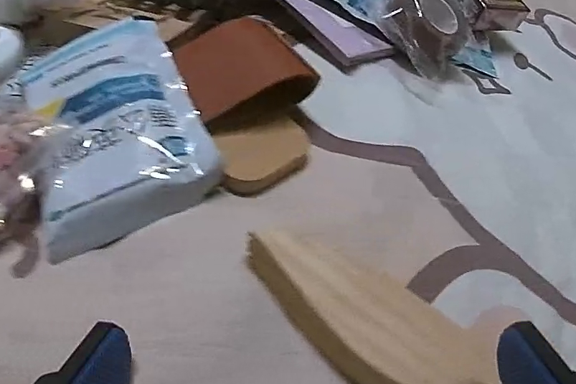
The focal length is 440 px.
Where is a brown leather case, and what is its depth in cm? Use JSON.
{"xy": [242, 69], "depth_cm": 16.5}
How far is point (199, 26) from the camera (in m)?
0.194
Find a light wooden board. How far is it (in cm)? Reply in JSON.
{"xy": [365, 327], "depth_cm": 12.4}
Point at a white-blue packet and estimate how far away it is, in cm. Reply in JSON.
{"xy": [112, 132], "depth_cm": 14.3}
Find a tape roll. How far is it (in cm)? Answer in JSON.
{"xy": [432, 14], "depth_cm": 22.6}
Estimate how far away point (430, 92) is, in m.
0.230
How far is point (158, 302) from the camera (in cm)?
12.8
